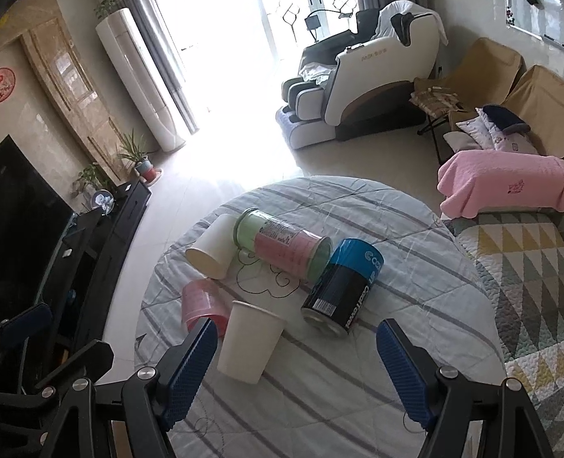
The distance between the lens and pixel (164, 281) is 41 cm.
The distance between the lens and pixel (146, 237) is 163 cm.
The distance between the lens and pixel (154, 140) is 241 cm.
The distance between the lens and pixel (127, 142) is 193 cm.
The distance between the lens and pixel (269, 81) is 248 cm.
